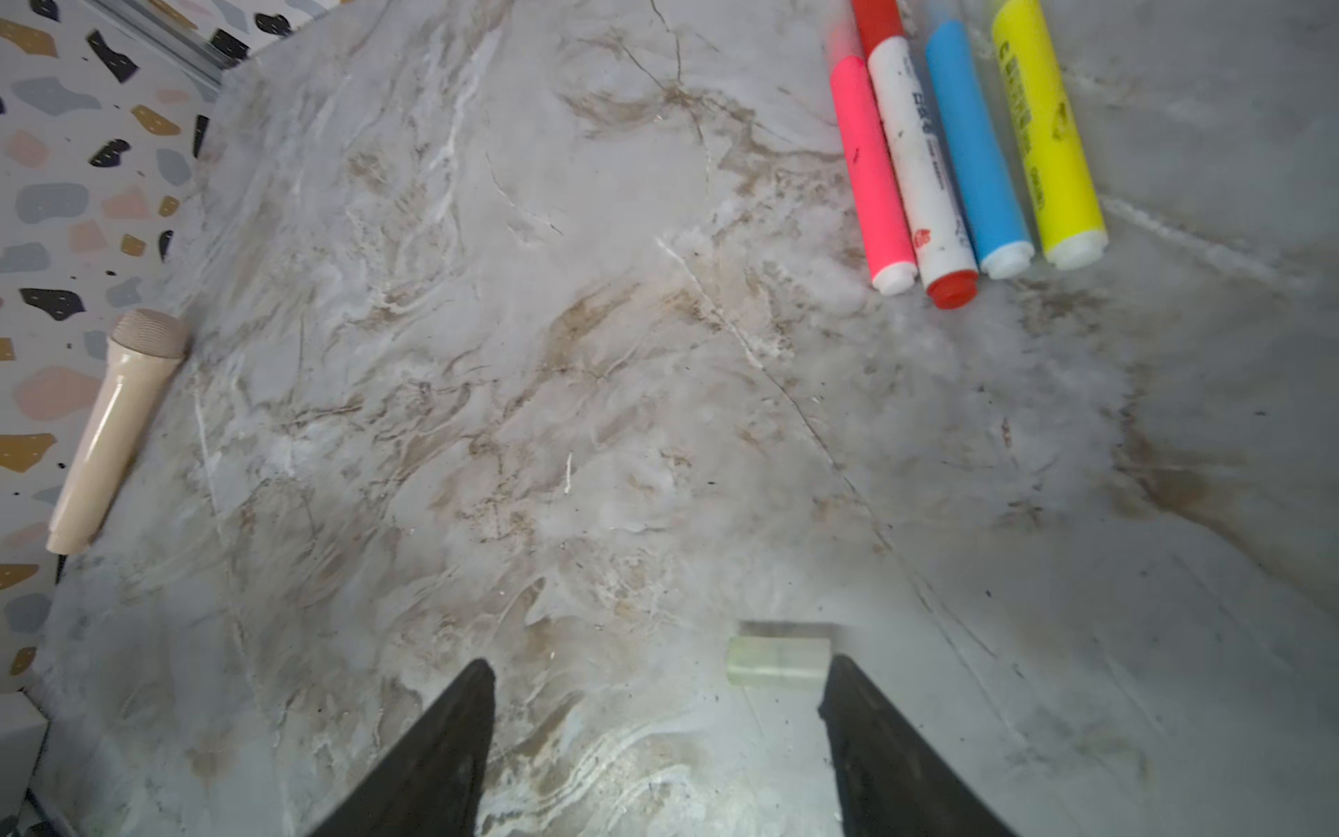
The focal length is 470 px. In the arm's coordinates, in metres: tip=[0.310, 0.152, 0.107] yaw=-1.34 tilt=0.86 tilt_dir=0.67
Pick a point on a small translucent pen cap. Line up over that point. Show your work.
Small translucent pen cap: at (780, 660)
Where the gripper would land: (768, 633)
Error right in the picture ~ 0.004 m
Error up in the picture ~ -0.007 m
Picture right, in the arm's axes = (cos(yaw), sin(yaw)) = (cos(-1.34), sin(-1.34)) = (0.229, -0.973)
Picture up, in the arm's axes = (-sin(yaw), cos(yaw)) = (0.973, 0.229)
Move = error right * picture right + error up * picture up = 0.004 * (0.229, -0.973) + (-0.007) * (0.973, 0.229) = (-0.006, -0.005) m
New position = tip + move = (0.310, 0.152) + (-0.006, -0.005) = (0.304, 0.147) m
Distance to move = sqrt((-0.006)**2 + (-0.005)**2) = 0.008 m
Lined up before the move (within 0.02 m)? 0.008 < 0.02, so yes
